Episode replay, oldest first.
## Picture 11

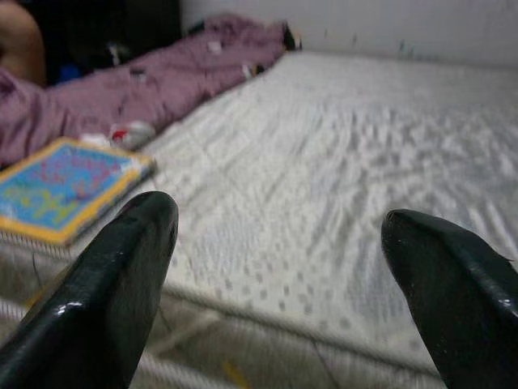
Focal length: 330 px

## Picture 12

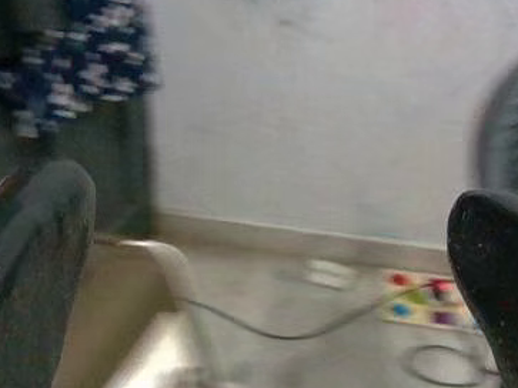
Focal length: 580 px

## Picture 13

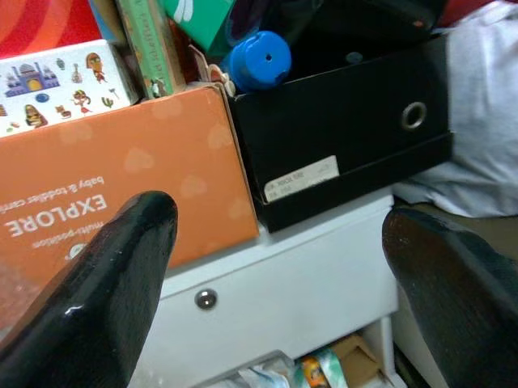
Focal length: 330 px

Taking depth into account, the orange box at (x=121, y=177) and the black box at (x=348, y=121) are 188 mm apart.
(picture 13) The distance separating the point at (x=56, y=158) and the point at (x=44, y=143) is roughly 12 mm.
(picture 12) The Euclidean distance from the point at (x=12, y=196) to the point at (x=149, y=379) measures 230 mm.
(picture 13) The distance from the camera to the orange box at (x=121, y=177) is 240 mm.
